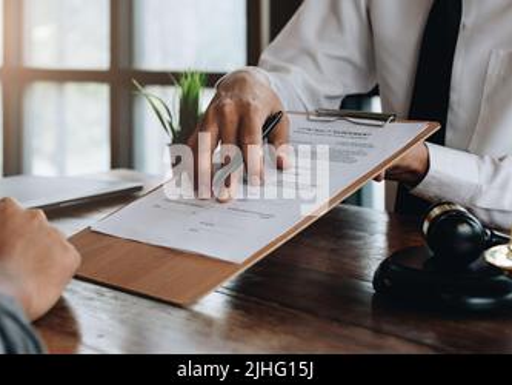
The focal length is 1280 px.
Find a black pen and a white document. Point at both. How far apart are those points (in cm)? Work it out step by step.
Black pen: pixel (237, 165), depth ≈ 121.6 cm
White document: pixel (262, 205), depth ≈ 116.9 cm
Offset in the image plane ≈ 4.4 cm
Depth offset = 121.6 - 116.9 = 4.7 cm
Distance = √(offset in the image plane² + depth offset²) = √(4.4² + 4.7²) = 6.4 cm
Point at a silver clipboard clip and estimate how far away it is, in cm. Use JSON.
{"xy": [352, 117], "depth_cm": 127.5}
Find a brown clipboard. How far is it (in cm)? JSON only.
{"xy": [185, 265], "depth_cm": 110.3}
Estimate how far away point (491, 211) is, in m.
1.49
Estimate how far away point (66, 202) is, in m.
1.52
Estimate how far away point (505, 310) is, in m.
1.06
